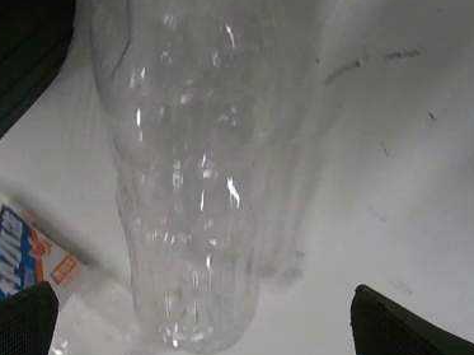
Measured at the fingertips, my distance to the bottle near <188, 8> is 11 centimetres.
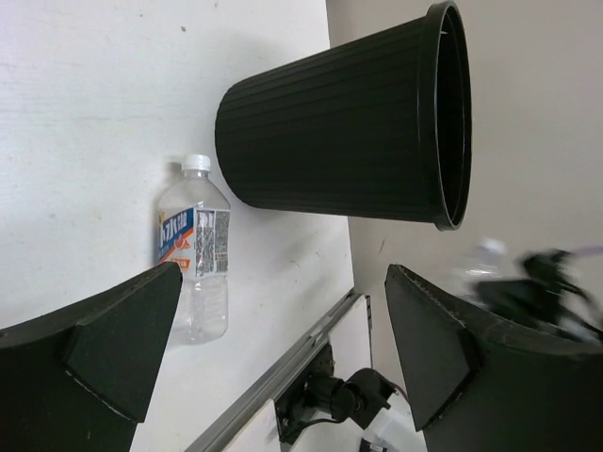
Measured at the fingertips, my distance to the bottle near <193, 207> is 24 centimetres.
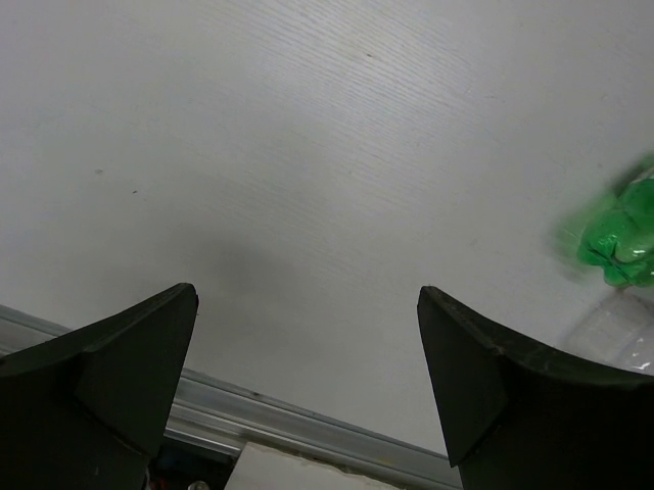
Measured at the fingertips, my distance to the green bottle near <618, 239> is 27 centimetres.
